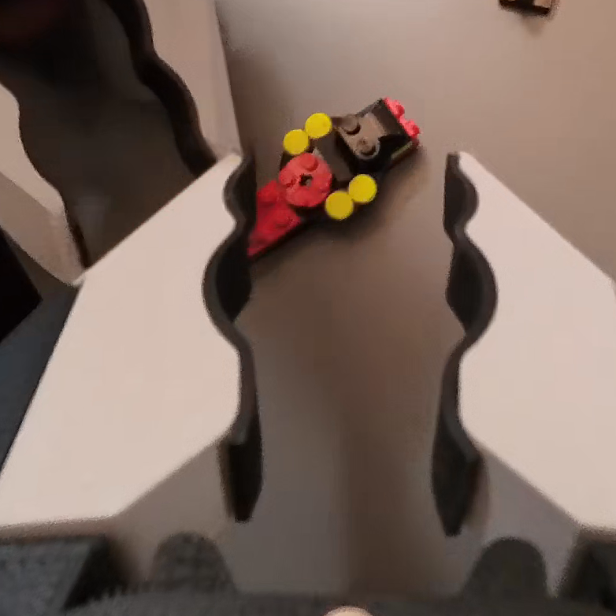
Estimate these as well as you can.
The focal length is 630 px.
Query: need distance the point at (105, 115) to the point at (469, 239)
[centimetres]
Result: 16.3
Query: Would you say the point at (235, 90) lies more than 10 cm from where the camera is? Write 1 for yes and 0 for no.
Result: 1
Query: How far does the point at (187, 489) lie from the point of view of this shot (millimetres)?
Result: 72
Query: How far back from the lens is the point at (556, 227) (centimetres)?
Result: 17.2
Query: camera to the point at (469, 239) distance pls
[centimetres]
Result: 10.1
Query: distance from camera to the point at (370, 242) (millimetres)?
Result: 188
